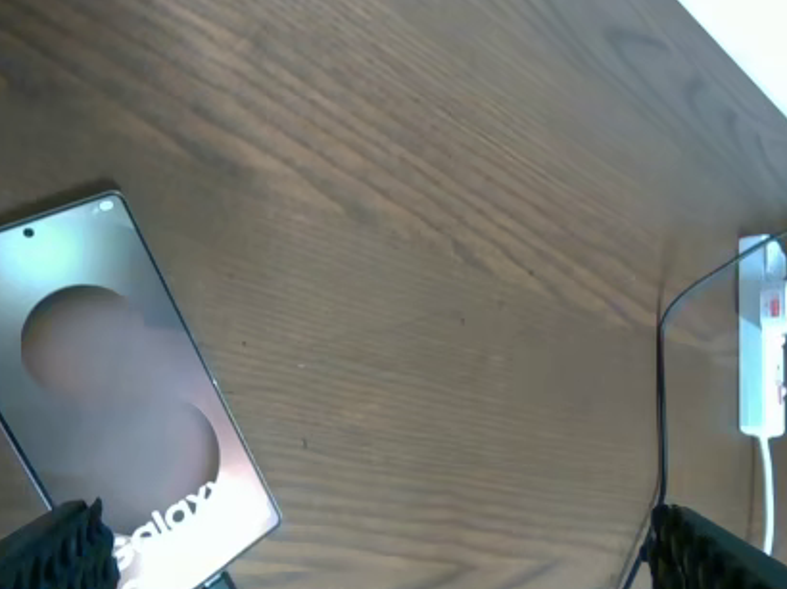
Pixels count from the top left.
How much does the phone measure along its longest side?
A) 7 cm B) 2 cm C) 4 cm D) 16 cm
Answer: D)
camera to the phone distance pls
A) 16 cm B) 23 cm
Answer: B)
